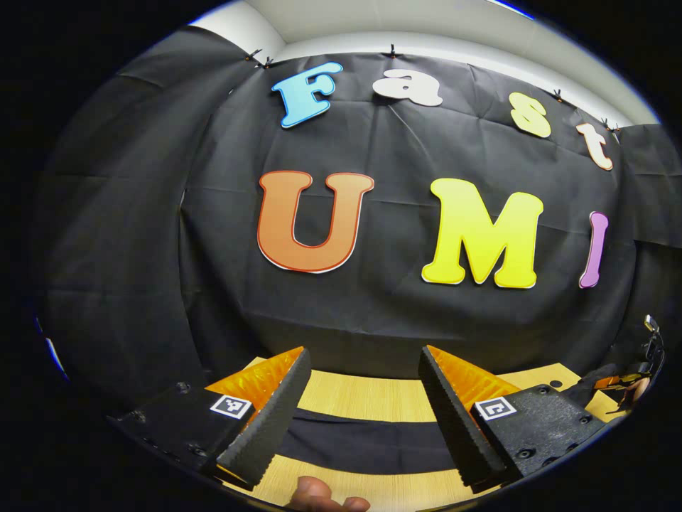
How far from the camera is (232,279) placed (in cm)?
60.8

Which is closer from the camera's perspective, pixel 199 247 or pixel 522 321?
pixel 522 321

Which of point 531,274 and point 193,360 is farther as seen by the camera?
point 193,360

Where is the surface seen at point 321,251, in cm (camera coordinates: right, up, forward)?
(-5.0, 1.3, 57.1)

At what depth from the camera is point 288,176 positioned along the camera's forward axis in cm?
59.9

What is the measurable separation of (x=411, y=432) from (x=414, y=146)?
0.836m

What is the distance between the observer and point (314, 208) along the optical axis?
0.583 metres

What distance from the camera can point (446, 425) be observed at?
0.064 m

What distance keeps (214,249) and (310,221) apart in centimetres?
30.7

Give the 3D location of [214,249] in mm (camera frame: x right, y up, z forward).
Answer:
(-379, 22, 603)

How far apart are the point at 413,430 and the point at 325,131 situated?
37.08 inches

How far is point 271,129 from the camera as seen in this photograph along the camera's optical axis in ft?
2.038

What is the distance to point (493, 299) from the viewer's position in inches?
19.44

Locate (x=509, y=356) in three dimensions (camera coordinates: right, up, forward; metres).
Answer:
(0.526, -0.371, 0.513)

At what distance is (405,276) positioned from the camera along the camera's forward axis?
53.6 cm

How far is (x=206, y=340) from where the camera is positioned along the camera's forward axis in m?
0.676

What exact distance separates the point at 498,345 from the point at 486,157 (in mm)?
652

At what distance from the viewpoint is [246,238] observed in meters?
0.606

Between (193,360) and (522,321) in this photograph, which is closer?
(522,321)

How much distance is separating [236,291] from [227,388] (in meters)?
0.592

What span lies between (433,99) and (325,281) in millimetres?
751
